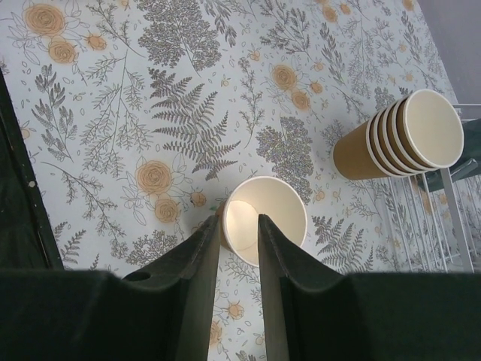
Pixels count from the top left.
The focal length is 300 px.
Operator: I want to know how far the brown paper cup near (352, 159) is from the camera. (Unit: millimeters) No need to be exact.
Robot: 382 millimeters
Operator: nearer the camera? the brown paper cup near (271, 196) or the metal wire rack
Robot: the brown paper cup
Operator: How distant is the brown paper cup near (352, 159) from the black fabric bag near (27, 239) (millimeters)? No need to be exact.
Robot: 380 millimeters
